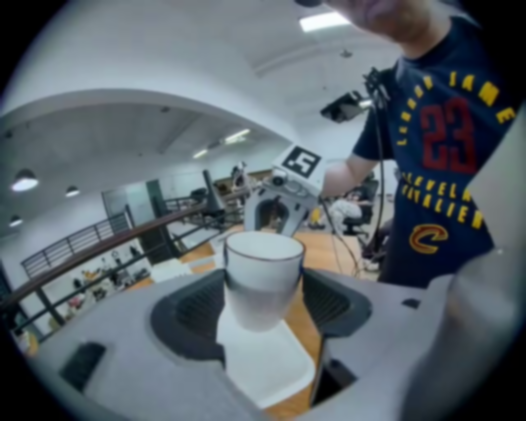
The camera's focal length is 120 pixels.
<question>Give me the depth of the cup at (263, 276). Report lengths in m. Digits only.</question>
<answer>0.07</answer>
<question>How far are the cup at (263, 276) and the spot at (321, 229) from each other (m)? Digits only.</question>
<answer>2.38</answer>
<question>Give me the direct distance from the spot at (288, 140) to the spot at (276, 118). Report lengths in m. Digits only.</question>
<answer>0.88</answer>
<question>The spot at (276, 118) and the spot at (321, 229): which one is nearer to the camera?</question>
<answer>spot at (321, 229)</answer>
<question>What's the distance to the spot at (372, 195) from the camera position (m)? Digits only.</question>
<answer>1.41</answer>
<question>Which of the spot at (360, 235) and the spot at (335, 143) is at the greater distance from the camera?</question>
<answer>spot at (335, 143)</answer>
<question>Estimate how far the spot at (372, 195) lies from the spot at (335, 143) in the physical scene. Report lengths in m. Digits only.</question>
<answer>3.32</answer>
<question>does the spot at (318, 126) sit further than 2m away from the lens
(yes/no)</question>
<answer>Yes</answer>
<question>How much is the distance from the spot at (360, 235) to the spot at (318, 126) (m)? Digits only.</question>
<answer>4.03</answer>
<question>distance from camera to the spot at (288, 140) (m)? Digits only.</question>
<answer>3.42</answer>
